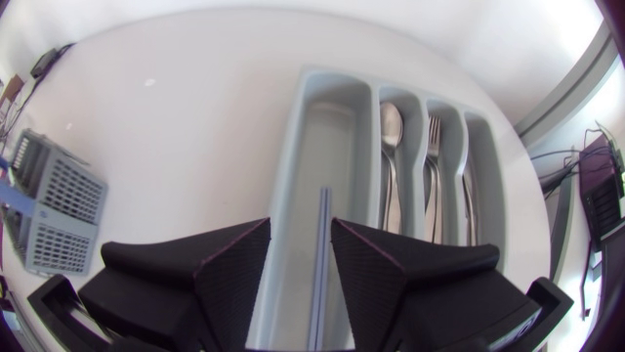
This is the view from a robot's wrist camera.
Of the pair the organizer near (x=337, y=74) and the slim blue-grey knife near (x=322, y=264), the one farther out is the organizer.
The 3D distance between the slim blue-grey knife near (x=322, y=264) and the organizer near (x=337, y=74) comes to 207 mm.
The spot at (x=419, y=16) lies at roughly 372 mm from the camera.
The depth at the spot at (x=210, y=22) is 385 mm.
The distance from the camera to the spot at (x=490, y=190) is 217 mm.
Between the spot at (x=129, y=180) and the spot at (x=210, y=22), the distance is 371 mm.
Depth-wise, of the spot at (x=182, y=158) and the spot at (x=273, y=208), the nearer is the spot at (x=273, y=208).
The camera sees the spot at (x=129, y=180) at a depth of 228 mm.
